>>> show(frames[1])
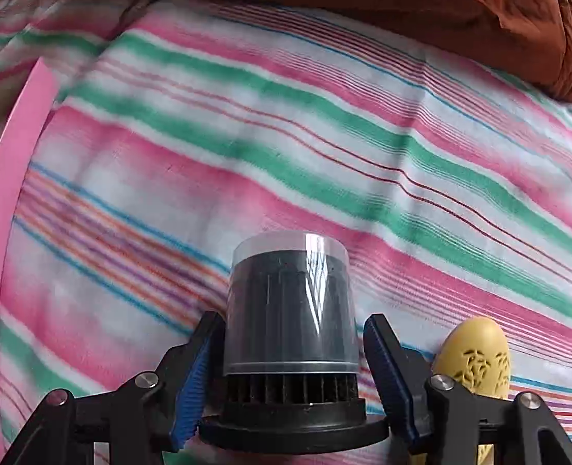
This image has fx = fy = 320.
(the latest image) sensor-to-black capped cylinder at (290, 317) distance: 8.9 centimetres
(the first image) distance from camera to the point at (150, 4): 18.0 centimetres
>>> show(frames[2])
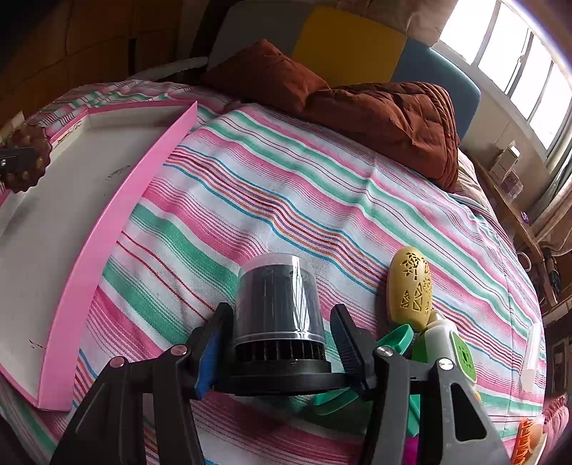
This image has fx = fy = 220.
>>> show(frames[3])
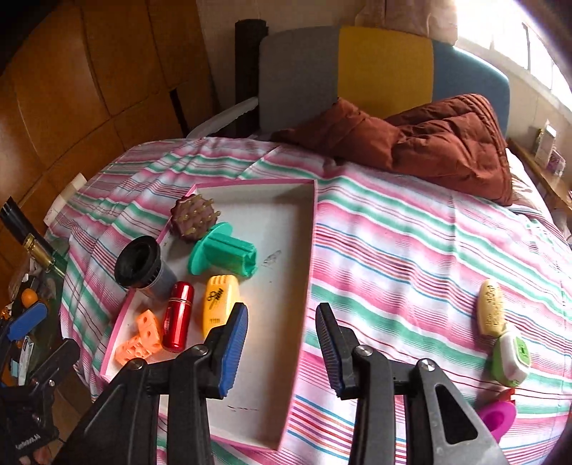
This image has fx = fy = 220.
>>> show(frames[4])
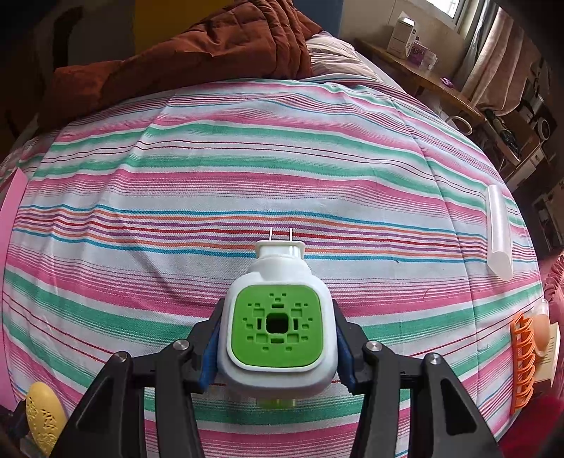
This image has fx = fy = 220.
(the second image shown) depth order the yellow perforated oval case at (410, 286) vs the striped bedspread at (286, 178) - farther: the striped bedspread
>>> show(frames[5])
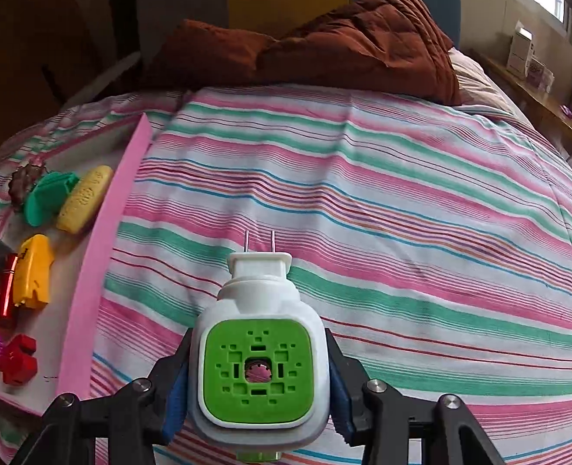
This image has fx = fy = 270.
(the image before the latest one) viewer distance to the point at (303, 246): 11.6 centimetres
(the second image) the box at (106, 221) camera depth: 10.2 centimetres
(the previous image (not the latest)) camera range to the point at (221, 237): 13.7 centimetres
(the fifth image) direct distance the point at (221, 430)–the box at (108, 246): 16.3 centimetres
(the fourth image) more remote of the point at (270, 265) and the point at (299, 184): the point at (299, 184)
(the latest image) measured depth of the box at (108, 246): 16.9 centimetres
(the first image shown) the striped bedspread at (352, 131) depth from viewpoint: 15.7 centimetres
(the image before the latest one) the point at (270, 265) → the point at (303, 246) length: 2.6 centimetres
